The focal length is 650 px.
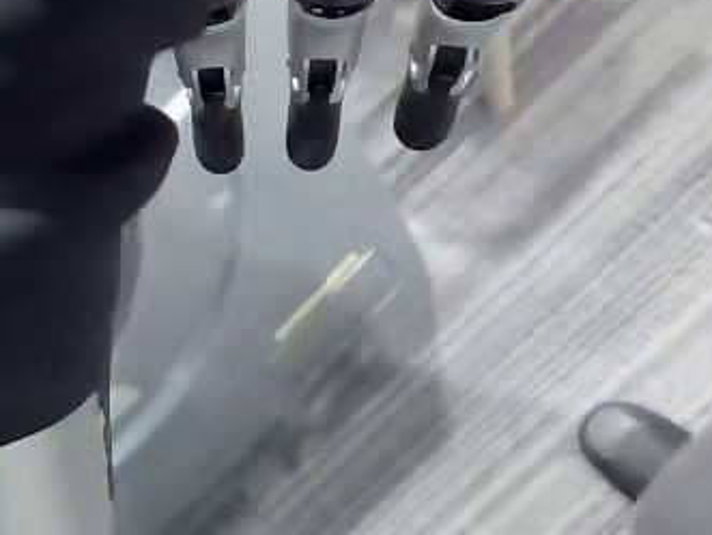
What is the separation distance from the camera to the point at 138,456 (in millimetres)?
471

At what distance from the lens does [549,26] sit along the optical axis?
73.3 cm

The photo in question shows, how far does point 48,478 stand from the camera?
60mm

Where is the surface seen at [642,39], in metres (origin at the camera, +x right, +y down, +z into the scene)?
(0.269, -0.219, 0.699)

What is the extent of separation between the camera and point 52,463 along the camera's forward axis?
0.060 meters

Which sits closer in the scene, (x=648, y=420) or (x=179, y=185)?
(x=179, y=185)

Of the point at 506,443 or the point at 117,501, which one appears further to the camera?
the point at 506,443

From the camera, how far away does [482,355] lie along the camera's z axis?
2.066 feet

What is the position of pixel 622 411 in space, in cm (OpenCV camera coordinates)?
(21.2, 11.8, 57.0)

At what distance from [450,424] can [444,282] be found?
139 millimetres

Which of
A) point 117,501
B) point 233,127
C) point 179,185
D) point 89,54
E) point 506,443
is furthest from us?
point 506,443

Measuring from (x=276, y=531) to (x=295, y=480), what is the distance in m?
0.053

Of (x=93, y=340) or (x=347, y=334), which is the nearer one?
(x=93, y=340)

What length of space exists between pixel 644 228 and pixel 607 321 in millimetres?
90

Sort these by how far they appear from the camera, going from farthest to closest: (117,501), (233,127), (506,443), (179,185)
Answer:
(506,443) > (117,501) > (179,185) > (233,127)

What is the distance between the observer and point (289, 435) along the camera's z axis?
2.140 feet

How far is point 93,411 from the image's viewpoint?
0.063 metres

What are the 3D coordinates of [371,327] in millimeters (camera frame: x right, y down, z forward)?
(13, 59, 648)

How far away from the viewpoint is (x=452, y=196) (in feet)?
2.284

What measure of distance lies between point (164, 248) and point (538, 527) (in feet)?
1.319

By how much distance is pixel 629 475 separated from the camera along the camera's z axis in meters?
0.545

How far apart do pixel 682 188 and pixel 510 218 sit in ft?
0.463

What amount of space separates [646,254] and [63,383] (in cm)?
63.1
